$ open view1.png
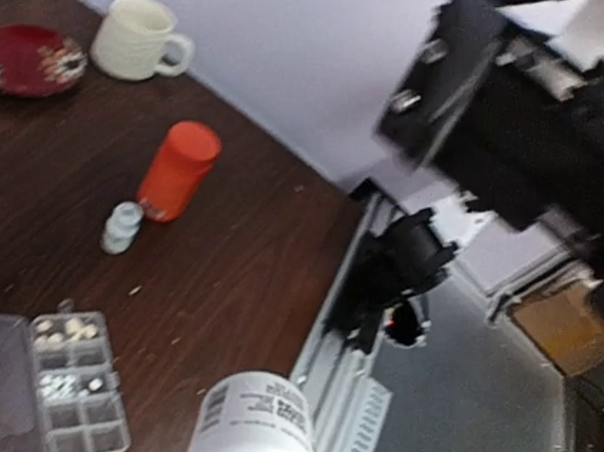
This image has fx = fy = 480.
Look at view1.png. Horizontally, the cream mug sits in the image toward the left.
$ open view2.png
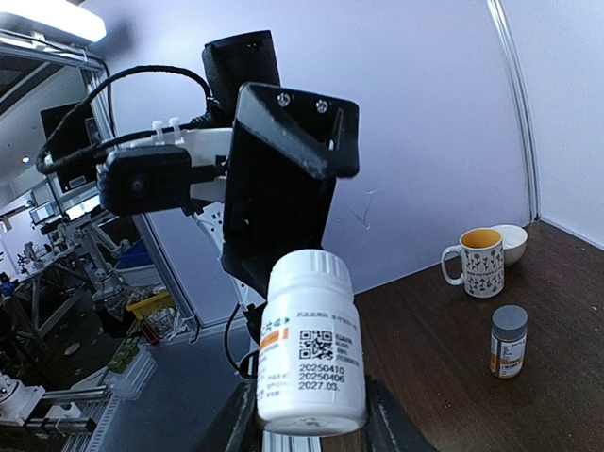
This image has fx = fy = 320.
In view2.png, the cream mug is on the right.
